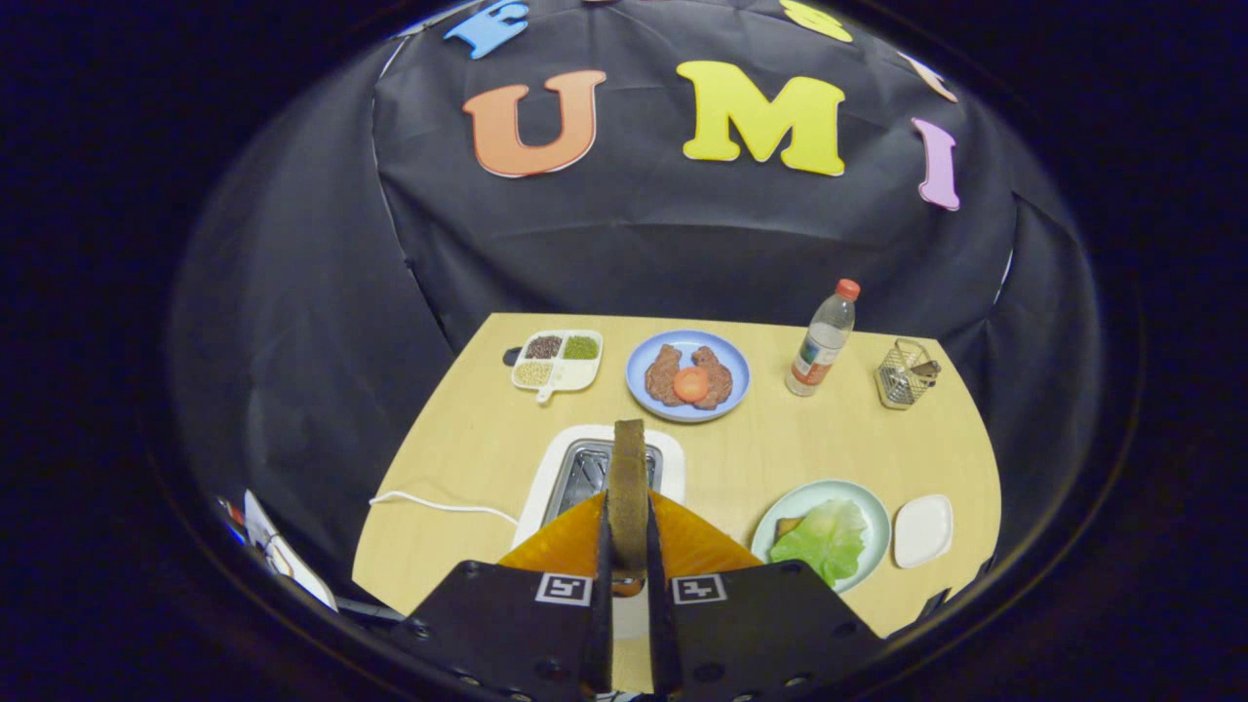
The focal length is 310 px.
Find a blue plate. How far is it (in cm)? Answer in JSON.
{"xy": [686, 339], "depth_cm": 58.4}
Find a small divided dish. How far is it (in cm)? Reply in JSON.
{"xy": [548, 371], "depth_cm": 52.7}
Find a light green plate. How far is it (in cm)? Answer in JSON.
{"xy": [825, 490], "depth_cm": 32.4}
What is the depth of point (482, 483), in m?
0.38
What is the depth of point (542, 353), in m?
0.56
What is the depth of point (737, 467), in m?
0.40
